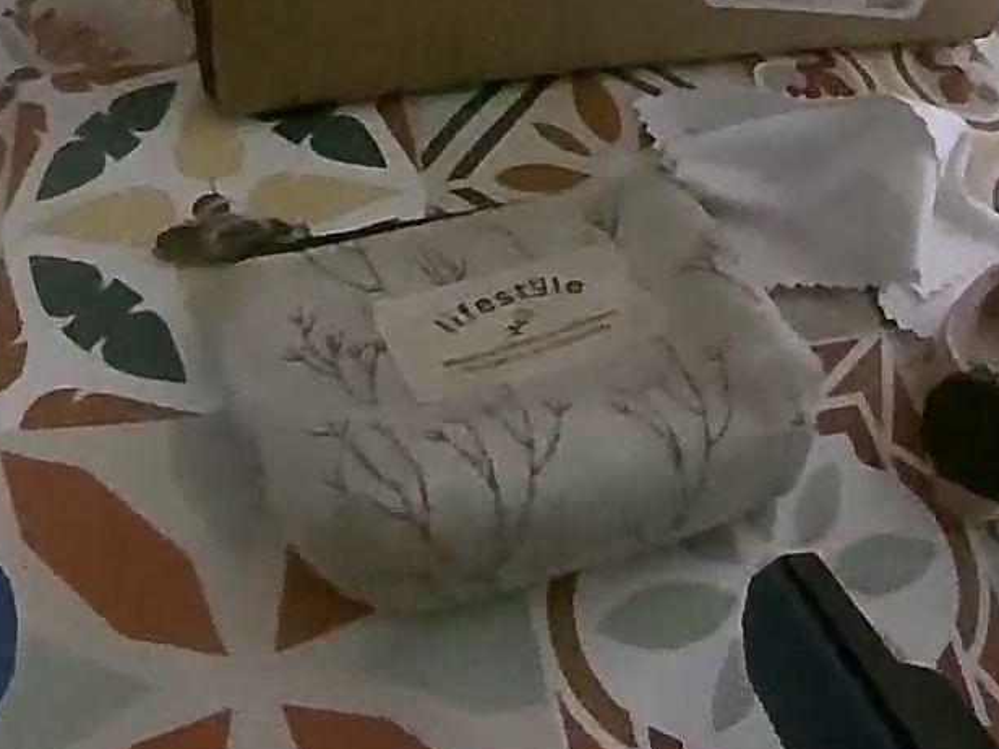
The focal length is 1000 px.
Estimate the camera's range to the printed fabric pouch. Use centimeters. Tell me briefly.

15.6 cm from the camera.

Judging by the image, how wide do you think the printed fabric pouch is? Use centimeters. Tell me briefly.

Close to 9.0 cm.

